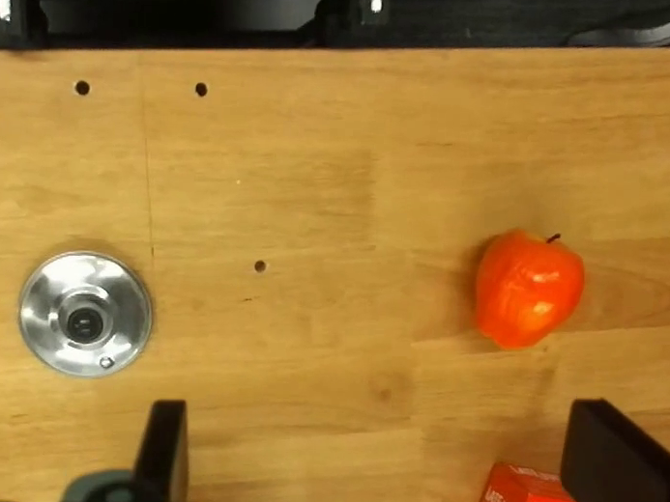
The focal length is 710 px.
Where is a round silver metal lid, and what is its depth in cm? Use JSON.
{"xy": [86, 312], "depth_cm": 49.2}
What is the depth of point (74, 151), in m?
0.49
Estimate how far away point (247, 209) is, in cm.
51.6
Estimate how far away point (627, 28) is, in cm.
111.4
